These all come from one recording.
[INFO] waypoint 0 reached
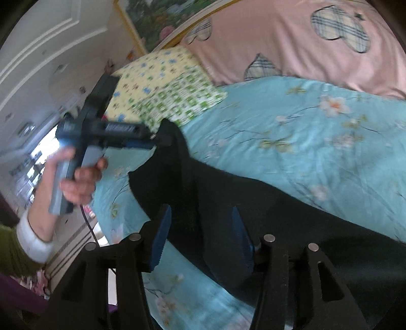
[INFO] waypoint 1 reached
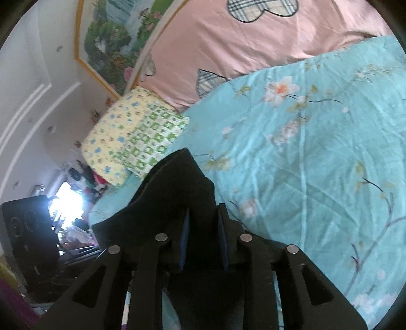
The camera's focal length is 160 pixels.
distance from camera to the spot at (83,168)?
Roughly 250.1 cm.

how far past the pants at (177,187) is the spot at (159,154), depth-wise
Roughly 55.1 cm.

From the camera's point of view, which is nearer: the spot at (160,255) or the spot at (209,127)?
The spot at (160,255).

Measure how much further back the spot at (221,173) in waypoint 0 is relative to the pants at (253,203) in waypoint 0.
Roughly 6.9 cm.

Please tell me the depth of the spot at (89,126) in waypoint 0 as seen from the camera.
Roughly 15.7 cm.

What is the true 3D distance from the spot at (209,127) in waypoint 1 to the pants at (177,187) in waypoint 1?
Roughly 38.6 cm.

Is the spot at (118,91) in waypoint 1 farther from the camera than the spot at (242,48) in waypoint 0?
Yes.

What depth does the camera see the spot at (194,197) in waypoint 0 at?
Roughly 24.8 cm.

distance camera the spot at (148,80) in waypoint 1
Roughly 68.0 cm.

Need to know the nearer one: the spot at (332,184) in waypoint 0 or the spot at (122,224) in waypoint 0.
The spot at (332,184) in waypoint 0.

